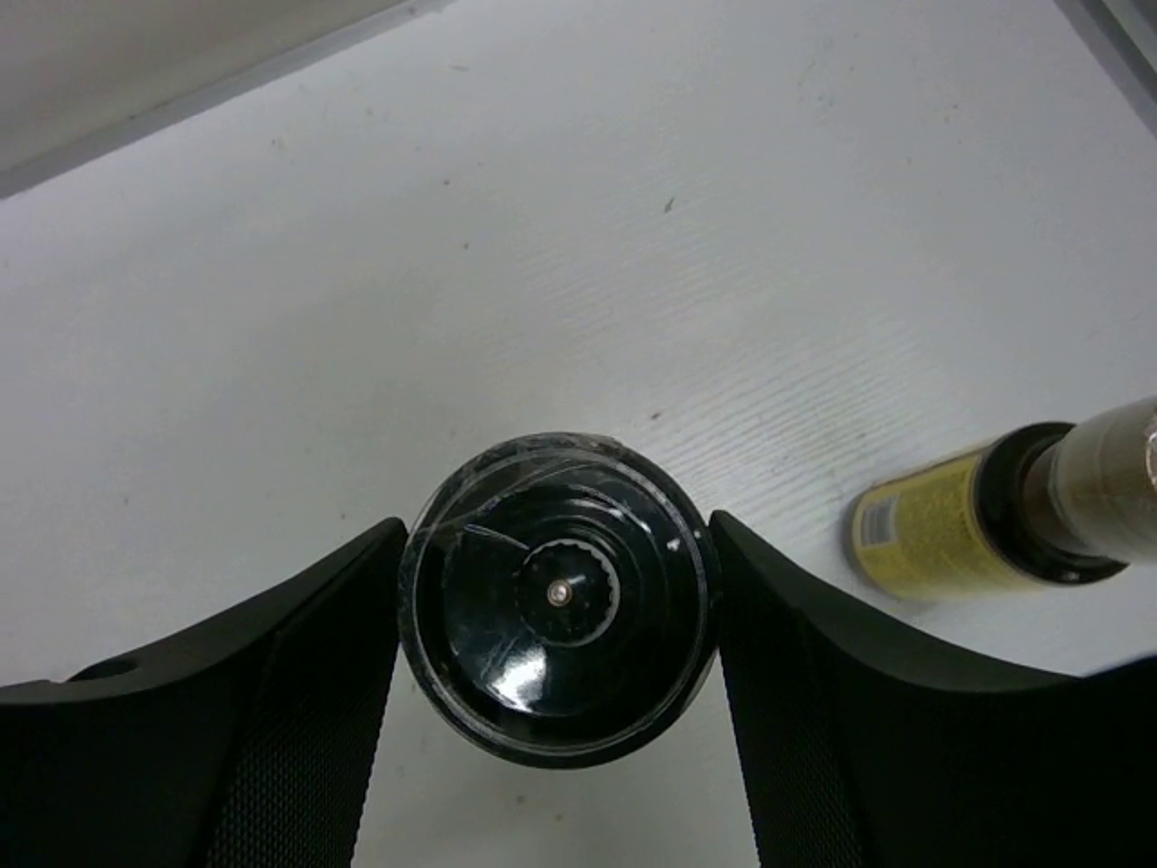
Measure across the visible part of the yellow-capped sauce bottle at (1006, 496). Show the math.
Real span: about 3.4 cm
Endpoints: (994, 441), (1028, 589)
Apparent span = sqrt((1028 - 994)^2 + (589 - 441)^2) = 152 px
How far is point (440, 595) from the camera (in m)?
0.131
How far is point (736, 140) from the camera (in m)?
0.300
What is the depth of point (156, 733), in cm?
6.1
